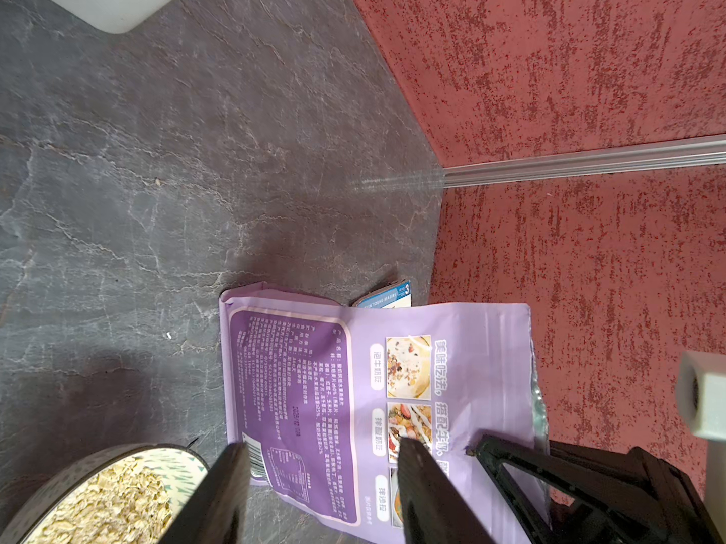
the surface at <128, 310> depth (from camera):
20.8 cm
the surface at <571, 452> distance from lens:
21.5 cm
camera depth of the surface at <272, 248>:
32.3 cm
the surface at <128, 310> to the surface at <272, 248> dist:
14.0 cm
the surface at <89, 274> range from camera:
18.8 cm
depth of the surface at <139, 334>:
21.5 cm
